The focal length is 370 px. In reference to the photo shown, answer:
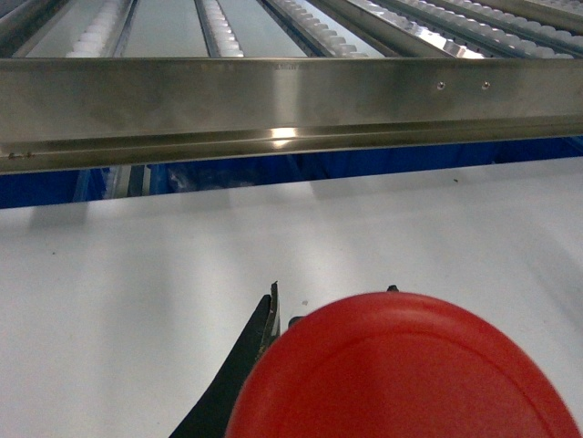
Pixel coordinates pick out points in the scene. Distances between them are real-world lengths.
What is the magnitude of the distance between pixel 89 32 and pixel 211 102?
254mm

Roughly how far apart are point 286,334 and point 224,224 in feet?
1.216

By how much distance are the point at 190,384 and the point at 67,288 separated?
15.8 centimetres

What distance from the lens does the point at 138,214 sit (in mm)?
424

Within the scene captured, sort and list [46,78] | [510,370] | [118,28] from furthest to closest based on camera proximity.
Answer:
[118,28] → [46,78] → [510,370]

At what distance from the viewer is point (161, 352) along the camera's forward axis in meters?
0.326

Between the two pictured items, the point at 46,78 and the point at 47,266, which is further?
the point at 47,266

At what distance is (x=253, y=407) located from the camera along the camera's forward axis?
66mm

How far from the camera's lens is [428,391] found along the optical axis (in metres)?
0.072

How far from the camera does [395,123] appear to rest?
1.347ft

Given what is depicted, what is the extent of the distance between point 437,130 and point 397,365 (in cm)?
40.6

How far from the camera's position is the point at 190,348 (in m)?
0.332

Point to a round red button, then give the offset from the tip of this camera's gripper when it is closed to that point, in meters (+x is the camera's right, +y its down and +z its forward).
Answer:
(410, 375), offset (0.015, 0.008, -0.023)

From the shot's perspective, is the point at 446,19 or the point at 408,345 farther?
the point at 446,19

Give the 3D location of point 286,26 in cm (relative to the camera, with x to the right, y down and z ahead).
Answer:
(-2.3, -35.6, 64.4)

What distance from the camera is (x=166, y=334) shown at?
0.338 meters

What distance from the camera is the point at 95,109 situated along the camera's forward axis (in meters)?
0.312

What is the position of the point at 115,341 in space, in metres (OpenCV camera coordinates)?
(-0.165, 0.101, 0.328)
